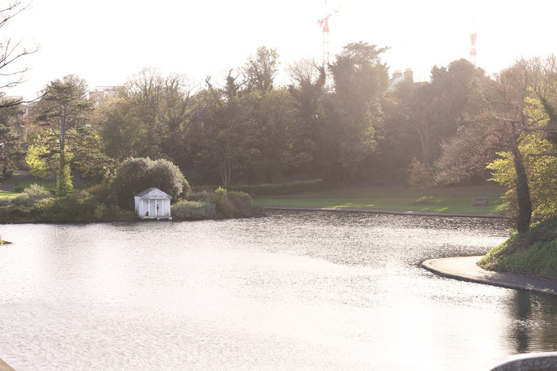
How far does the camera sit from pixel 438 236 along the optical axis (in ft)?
132

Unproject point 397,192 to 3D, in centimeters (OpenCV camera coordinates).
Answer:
(1379, 85, 7366)

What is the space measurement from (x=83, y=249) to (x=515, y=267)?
882 inches

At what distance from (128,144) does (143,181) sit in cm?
1918

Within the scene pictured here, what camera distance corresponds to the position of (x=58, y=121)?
7983 centimetres

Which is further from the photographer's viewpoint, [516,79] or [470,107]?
[470,107]

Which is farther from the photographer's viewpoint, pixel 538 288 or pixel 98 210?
pixel 98 210

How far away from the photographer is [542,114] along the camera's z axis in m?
30.2

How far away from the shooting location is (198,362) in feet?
49.1

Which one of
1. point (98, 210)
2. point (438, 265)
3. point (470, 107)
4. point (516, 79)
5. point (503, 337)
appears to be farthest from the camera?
point (470, 107)

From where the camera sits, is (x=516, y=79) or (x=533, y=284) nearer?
(x=533, y=284)

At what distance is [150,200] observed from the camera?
53.8 meters

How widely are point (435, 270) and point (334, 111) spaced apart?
53.5 m

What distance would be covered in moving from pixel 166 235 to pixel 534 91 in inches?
955

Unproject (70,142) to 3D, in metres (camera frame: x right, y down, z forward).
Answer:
(-24.70, -5.10, 75.65)

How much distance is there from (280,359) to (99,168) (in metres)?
58.7

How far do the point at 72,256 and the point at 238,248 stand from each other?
8744 mm

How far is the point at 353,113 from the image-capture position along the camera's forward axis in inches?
3119

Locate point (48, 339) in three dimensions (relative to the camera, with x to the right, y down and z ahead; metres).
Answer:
(-6.10, 4.09, 16.84)

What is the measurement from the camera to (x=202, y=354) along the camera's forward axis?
1563 cm

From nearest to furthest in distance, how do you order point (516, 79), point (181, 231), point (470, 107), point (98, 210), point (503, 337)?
point (503, 337)
point (516, 79)
point (181, 231)
point (98, 210)
point (470, 107)

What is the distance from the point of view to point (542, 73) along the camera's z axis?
1811 inches

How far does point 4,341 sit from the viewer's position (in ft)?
54.7
